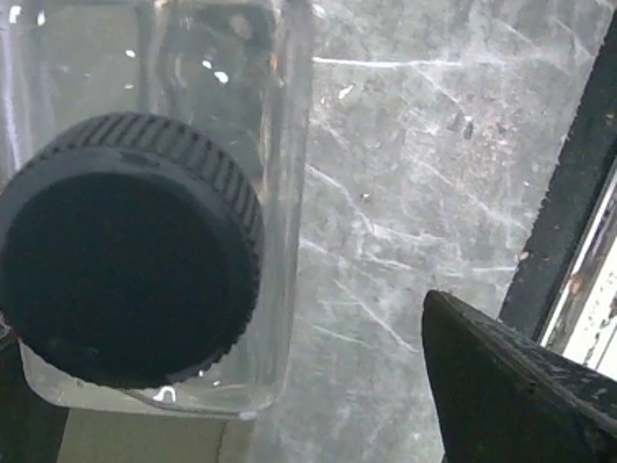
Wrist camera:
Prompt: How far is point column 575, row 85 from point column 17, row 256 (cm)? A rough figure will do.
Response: About 22 cm.

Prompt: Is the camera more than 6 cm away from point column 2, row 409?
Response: Yes.

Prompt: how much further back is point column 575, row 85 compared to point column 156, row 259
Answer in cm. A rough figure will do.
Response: About 15 cm.

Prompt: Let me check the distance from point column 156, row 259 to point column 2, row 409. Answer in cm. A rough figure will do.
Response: About 4 cm.

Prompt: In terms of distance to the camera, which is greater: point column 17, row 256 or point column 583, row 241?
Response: Point column 583, row 241.

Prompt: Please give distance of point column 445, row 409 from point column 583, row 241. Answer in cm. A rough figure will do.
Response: About 19 cm.

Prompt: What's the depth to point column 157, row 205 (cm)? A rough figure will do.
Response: About 9 cm.

